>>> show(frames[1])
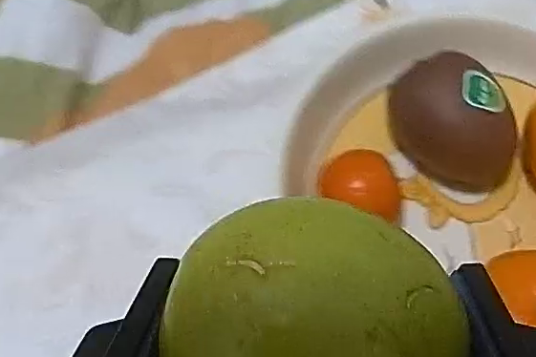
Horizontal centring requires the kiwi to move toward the left.
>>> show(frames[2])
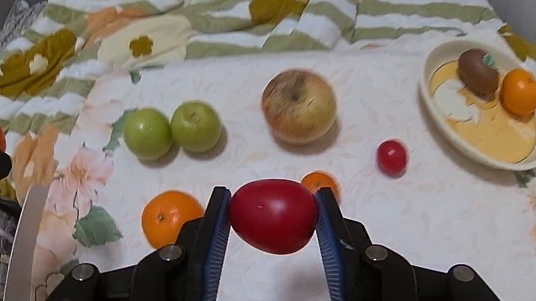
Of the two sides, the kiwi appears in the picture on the right.
